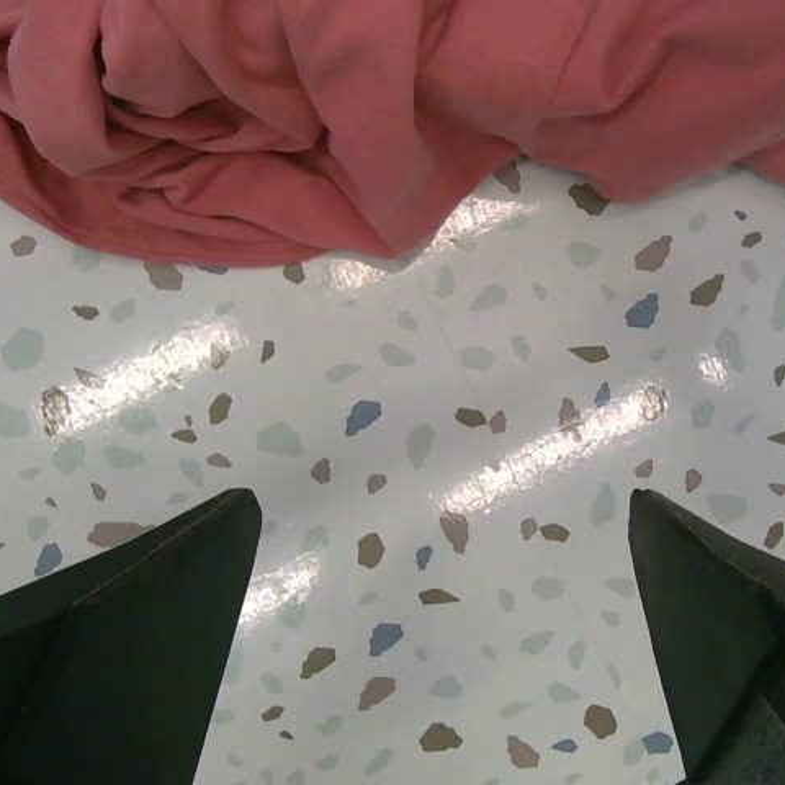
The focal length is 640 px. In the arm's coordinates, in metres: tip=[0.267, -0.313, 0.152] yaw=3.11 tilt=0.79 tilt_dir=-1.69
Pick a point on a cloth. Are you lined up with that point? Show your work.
Cloth: at (231, 131)
Going straight down, the gripper lands at: (427, 433)
Gap right in the picture ≈ -0.074 m
Gap up in the picture ≈ 0.118 m
Picture right, in the arm's axes = (cos(yaw), sin(yaw)) = (cos(3.11), sin(3.11)) = (-1.000, 0.032)
Picture up, in the arm's axes = (-sin(yaw), cos(yaw)) = (-0.032, -1.000)
Move = gap right × picture right + gap up × picture up = -0.074 × (-1.000, 0.032) + 0.118 × (-0.032, -1.000) = (0.070, -0.120) m
New position = tip + move = (0.267, -0.313) + (0.070, -0.120) = (0.337, -0.433) m
Distance to move = √(0.070² + (-0.120)²) = 0.139 m
Lined up (within 0.02 m)? 0.139 ≥ 0.02, so no
